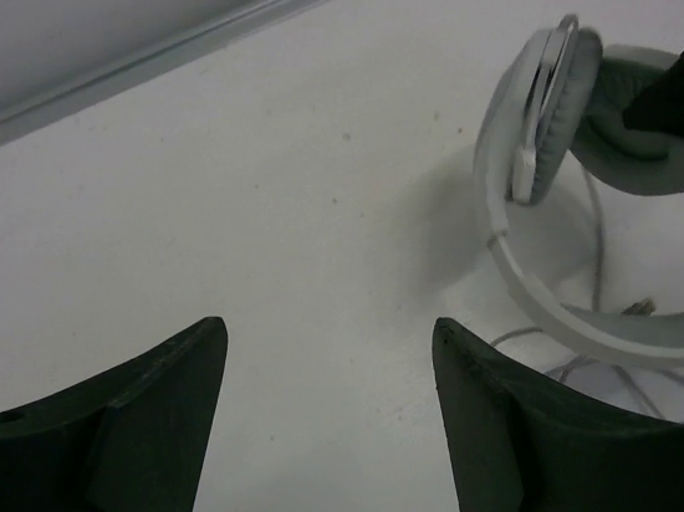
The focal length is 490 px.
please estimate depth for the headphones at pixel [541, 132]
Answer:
Somewhere near 279 mm.
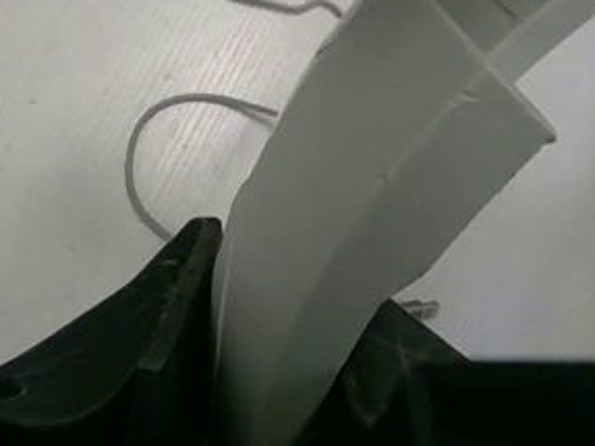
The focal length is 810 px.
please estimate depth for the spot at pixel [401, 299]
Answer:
Somewhere near 494 mm.
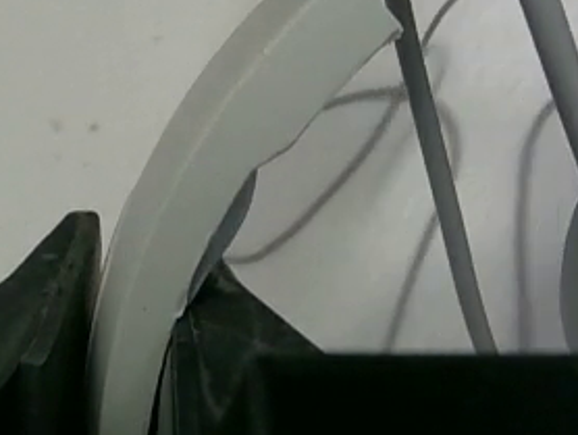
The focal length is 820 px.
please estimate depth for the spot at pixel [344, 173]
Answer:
Somewhere near 483 mm.
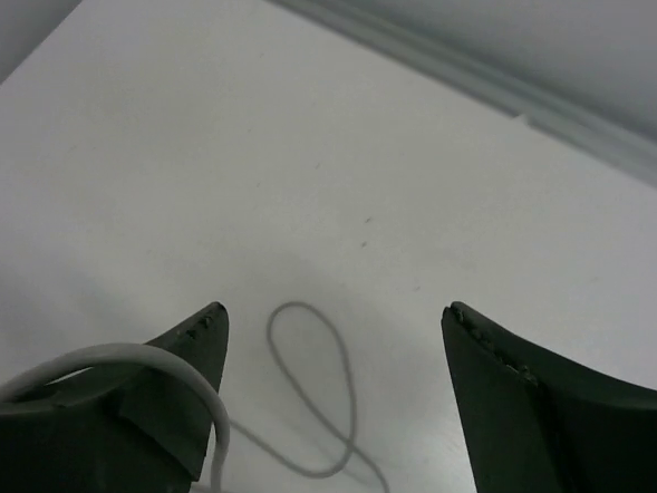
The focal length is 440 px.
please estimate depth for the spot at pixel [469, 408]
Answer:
Somewhere near 119 mm.
